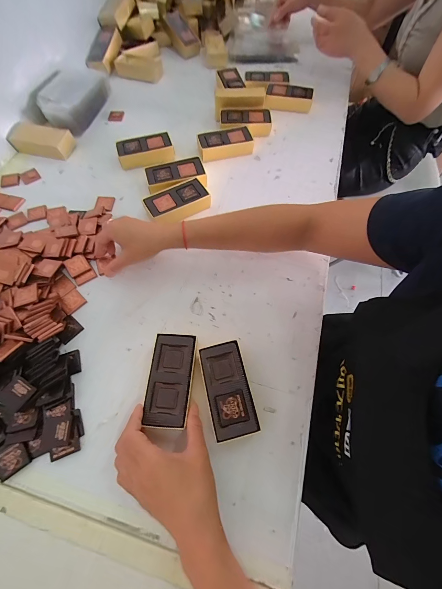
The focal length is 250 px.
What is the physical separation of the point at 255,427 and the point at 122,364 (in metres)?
0.200

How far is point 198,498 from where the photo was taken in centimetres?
24.9

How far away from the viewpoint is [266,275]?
424mm

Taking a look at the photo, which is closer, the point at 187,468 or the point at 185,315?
the point at 187,468

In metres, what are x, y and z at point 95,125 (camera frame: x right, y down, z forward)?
(-0.305, -0.412, 0.620)

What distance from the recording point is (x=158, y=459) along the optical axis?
25.9 cm

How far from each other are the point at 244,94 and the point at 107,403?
0.687 meters

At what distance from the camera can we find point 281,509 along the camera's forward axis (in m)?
0.288

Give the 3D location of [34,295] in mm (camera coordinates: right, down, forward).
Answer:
(-282, 1, 387)

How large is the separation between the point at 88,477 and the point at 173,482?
4.99 inches

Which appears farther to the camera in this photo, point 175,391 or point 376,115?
point 376,115

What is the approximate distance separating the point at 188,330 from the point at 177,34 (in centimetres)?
87.9

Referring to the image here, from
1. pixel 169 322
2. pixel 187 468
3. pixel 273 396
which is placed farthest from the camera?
pixel 169 322

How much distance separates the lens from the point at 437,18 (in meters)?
0.568

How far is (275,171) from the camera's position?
538mm

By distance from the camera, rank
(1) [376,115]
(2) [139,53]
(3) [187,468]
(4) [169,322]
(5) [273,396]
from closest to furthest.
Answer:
(3) [187,468]
(5) [273,396]
(4) [169,322]
(2) [139,53]
(1) [376,115]

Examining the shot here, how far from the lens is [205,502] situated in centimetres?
24.9

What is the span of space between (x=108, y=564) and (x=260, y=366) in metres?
0.268

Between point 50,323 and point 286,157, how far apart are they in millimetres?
550

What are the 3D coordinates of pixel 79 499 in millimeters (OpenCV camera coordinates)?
(-162, 236, 295)

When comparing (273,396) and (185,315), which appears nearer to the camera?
(273,396)

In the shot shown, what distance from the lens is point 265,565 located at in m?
0.265

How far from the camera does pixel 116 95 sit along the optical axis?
0.644 m
